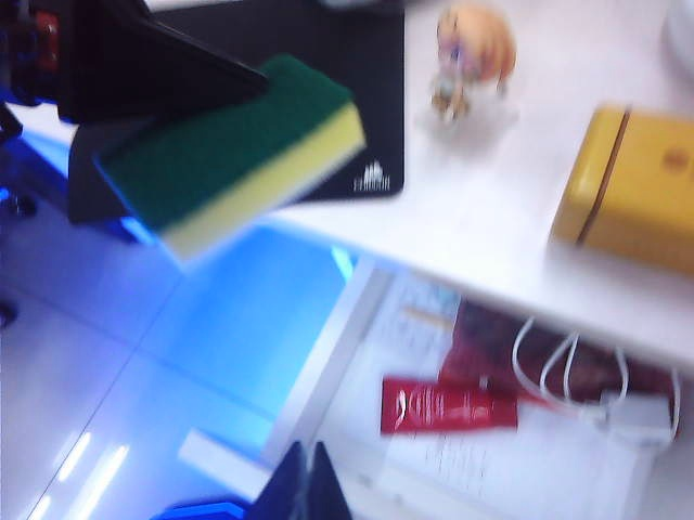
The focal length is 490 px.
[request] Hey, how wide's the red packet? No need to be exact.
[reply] ~4 centimetres
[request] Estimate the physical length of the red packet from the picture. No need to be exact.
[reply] ~12 centimetres
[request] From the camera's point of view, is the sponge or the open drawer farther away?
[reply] The open drawer
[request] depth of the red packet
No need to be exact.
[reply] ~44 centimetres
